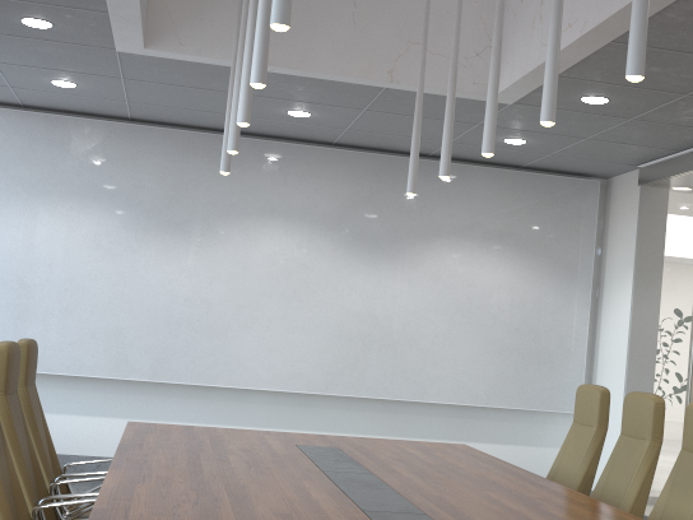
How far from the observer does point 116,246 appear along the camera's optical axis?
435 inches

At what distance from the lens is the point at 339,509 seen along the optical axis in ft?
14.6

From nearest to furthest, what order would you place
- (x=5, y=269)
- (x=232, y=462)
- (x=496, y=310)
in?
(x=232, y=462) < (x=5, y=269) < (x=496, y=310)

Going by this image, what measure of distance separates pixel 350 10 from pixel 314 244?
3358 millimetres

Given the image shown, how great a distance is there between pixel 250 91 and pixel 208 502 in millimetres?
2419

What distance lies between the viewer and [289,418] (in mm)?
11421

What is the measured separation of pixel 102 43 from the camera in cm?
824

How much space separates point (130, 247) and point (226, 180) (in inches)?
44.6

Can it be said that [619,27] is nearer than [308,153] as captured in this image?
Yes

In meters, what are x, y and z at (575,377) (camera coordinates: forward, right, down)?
(11.69, 2.40, 1.23)

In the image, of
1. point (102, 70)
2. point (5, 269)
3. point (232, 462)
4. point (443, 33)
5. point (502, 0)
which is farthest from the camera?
point (5, 269)

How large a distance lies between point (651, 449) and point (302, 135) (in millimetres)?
5970

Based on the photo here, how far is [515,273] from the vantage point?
11.6m

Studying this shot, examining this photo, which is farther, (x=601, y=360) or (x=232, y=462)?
(x=601, y=360)

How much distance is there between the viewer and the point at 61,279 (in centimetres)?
1095

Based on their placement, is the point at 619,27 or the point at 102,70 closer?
the point at 619,27

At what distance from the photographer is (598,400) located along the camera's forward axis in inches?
273

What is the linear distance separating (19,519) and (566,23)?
14.2 feet

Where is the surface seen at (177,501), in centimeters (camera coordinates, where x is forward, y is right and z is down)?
(433, -64, 92)

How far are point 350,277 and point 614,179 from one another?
9.86ft

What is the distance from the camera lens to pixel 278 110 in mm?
10045

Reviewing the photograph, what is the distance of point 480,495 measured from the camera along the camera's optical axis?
17.1ft

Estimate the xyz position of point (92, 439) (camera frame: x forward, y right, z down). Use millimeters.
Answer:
(11119, -2468, 1746)
